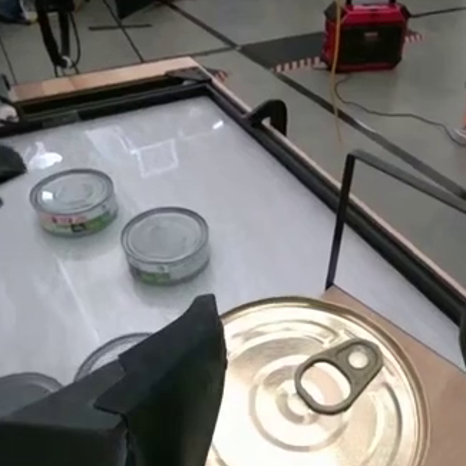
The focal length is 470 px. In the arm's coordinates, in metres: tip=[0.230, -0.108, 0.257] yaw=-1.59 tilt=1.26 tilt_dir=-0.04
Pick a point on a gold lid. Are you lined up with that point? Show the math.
Gold lid: pixel (320, 393)
Where the gripper would land if lowered vertically: (329, 430)
Error right in the picture ≈ -0.002 m
Error up in the picture ≈ 0.013 m
Picture right, in the arm's axes = (cos(yaw), sin(yaw)) = (cos(-1.59), sin(-1.59)) = (-0.019, -1.000)
Picture up, in the arm's axes = (-sin(yaw), cos(yaw)) = (1.000, -0.019)
Move = error right × picture right + error up × picture up = -0.002 × (-0.019, -1.000) + 0.013 × (1.000, -0.019) = (0.013, 0.002) m
New position = tip + move = (0.230, -0.108) + (0.013, 0.002) = (0.243, -0.106) m
Distance to move = √(0.013² + 0.002²) = 0.013 m
Lined up (within 0.02 m)? 0.013 < 0.02, so yes
